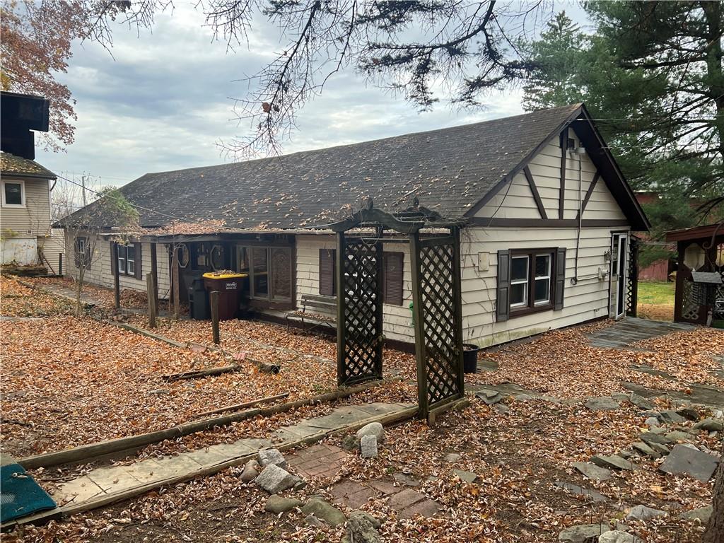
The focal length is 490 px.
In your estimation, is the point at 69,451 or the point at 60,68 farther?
the point at 60,68

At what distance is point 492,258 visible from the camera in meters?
10.4

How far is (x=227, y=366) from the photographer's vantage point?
8.13m

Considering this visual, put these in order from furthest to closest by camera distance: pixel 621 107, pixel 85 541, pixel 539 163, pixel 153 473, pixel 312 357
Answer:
pixel 621 107
pixel 539 163
pixel 312 357
pixel 153 473
pixel 85 541

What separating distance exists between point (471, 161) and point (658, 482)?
26.4ft

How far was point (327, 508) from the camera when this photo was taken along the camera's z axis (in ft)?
12.9

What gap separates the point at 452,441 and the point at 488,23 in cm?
449

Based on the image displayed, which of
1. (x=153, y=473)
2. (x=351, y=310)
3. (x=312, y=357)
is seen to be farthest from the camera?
(x=312, y=357)

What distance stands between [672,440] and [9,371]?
9332 millimetres

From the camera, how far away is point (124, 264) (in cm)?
1961

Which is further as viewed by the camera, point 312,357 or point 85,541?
point 312,357

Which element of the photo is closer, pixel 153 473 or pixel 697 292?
pixel 153 473

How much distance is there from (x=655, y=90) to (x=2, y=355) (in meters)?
16.0

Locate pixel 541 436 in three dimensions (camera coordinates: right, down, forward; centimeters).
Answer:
(217, 199, 585)

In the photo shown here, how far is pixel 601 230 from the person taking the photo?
13859 mm

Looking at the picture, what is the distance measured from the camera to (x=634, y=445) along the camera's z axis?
5480 millimetres

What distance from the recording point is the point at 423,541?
3.59m

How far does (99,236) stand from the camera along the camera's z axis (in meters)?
16.2

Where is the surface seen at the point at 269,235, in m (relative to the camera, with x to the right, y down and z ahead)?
(-2.54, -0.98, 13.28)

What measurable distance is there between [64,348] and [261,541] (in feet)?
25.3

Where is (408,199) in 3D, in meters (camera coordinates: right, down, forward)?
(1.02, -1.60, 10.71)

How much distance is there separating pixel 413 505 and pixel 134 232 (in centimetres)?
1348

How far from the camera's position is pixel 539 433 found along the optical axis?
5.94 metres
